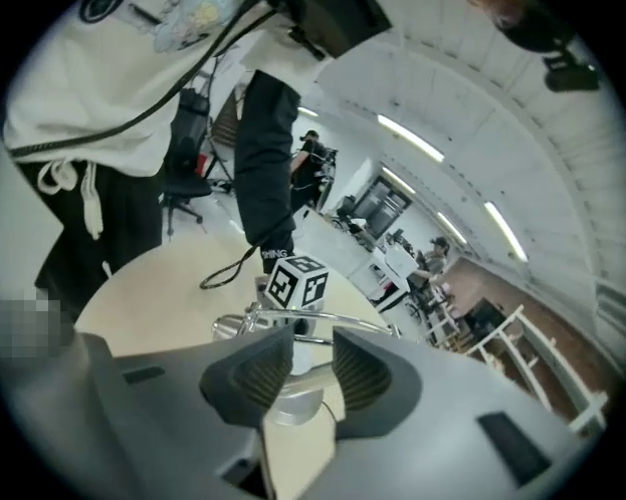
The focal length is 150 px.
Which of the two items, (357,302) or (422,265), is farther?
(422,265)

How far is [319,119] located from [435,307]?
246.04 inches

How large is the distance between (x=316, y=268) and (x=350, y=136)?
500.1 centimetres

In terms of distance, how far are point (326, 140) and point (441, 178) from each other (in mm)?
3339

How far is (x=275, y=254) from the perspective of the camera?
272mm

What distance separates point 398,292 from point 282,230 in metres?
1.71

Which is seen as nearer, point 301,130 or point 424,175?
point 424,175

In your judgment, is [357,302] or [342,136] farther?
[342,136]

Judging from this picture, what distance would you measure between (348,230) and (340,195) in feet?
4.34

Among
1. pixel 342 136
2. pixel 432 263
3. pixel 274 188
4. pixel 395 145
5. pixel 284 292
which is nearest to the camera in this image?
pixel 284 292

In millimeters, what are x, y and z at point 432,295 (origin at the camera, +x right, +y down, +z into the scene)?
(3539, 1341, 3727)

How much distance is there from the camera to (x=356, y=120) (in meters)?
3.21

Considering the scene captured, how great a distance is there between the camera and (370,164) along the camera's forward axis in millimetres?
4224

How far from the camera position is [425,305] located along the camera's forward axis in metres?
3.28

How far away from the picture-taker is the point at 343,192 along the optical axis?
438.0cm

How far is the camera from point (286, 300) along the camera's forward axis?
210 millimetres

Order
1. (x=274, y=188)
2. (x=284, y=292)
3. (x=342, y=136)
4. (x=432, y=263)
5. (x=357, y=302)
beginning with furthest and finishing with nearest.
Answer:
(x=342, y=136)
(x=432, y=263)
(x=357, y=302)
(x=274, y=188)
(x=284, y=292)

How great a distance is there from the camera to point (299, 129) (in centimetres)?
418.2

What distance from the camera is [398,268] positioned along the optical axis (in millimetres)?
1590

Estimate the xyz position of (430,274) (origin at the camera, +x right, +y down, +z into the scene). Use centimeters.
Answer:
(155.6, 32.2, 171.2)

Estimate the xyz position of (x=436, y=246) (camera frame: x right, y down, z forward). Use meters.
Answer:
(1.767, -0.055, 1.832)

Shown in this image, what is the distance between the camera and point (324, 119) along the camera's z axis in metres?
3.88

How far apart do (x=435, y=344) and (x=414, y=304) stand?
1214 mm
